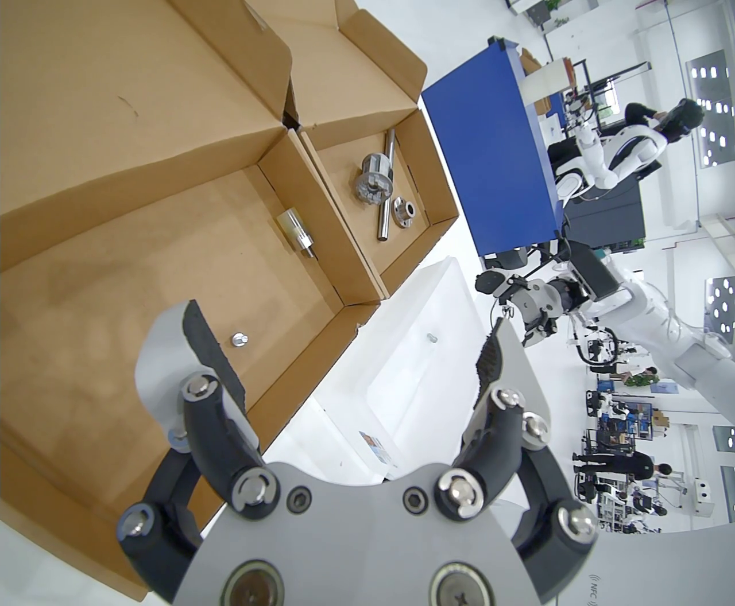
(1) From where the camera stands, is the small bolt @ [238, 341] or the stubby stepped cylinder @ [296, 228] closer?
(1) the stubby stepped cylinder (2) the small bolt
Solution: (2)
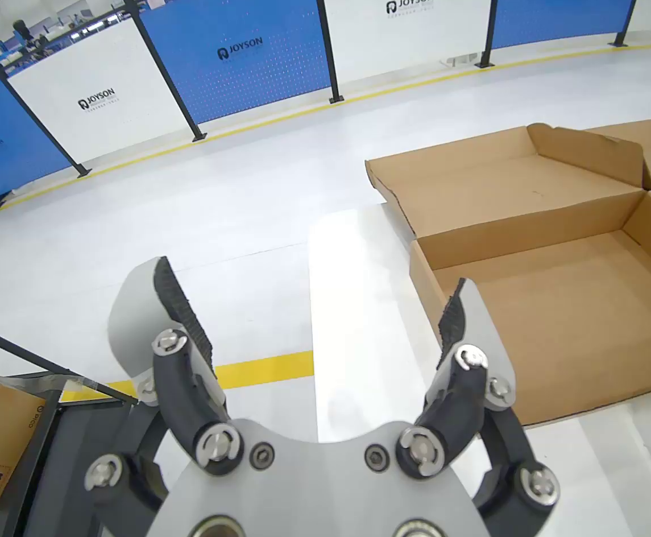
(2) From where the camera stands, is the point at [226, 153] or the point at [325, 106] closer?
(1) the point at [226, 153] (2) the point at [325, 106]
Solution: (1)
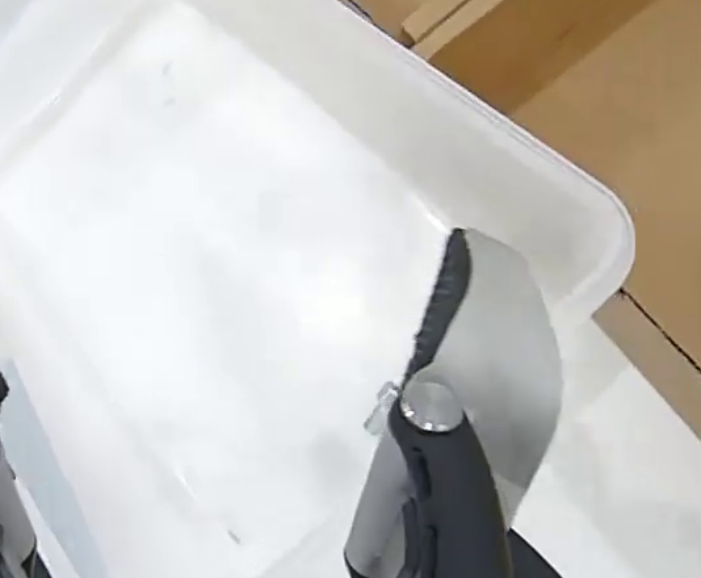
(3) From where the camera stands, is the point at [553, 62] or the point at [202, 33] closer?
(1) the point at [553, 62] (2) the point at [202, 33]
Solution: (1)
